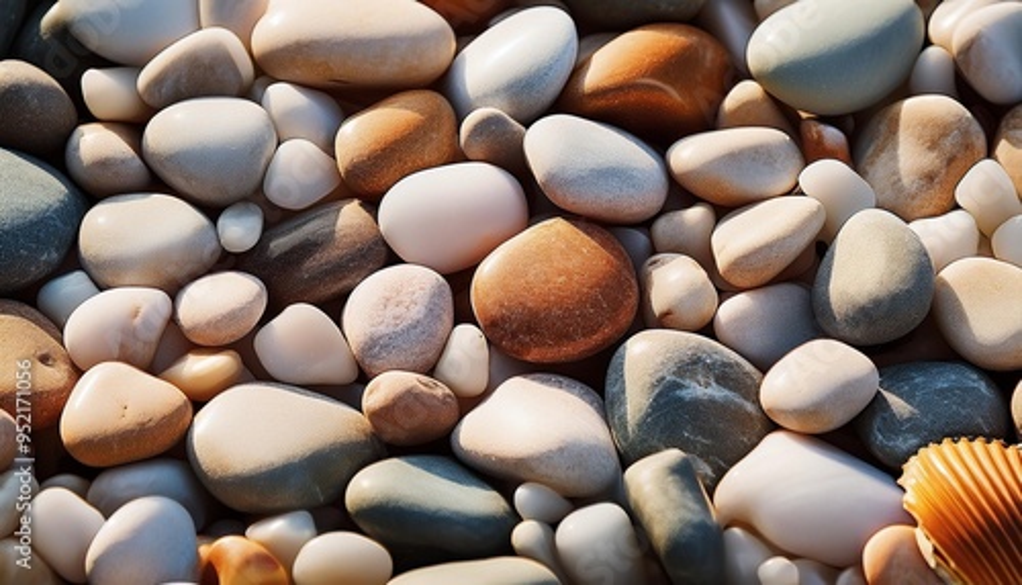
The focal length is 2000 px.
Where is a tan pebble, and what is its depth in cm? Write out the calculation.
Position in the image: (123, 416)
Endpoints: (60, 426), (191, 408)
Apparent size = √((191 − 60)² + (426 − 408)²) = 132 px
Real size ≈ 3.0 cm
Depth = focal length × real size / apparent size = 2000 × 3.0 / 132 = 45.5 cm
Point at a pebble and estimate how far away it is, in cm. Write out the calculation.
Position in the image: (814, 502)
Endpoints: (720, 481), (910, 518)
Apparent size = √((910 − 720)² + (518 − 481)²) = 194 px
Real size ≈ 4.2 cm
Depth = focal length × real size / apparent size = 2000 × 4.2 / 194 = 43.3 cm
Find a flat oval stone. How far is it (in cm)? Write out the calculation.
Position in the image: (283, 453)
Endpoints: (189, 446), (381, 448)
Apparent size = √((381 − 189)² + (448 − 446)²) = 192 px
Real size ≈ 4.3 cm
Depth = focal length × real size / apparent size = 2000 × 4.3 / 192 = 44.8 cm
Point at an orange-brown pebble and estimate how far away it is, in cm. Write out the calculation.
Position in the image: (653, 82)
Endpoints: (561, 95), (732, 70)
Apparent size = √((732 − 561)² + (95 − 70)²) = 173 px
Real size ≈ 4.3 cm
Depth = focal length × real size / apparent size = 2000 × 4.3 / 173 = 49.7 cm
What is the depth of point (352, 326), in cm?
46.8
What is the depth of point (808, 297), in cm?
47.3
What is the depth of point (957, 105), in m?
0.490
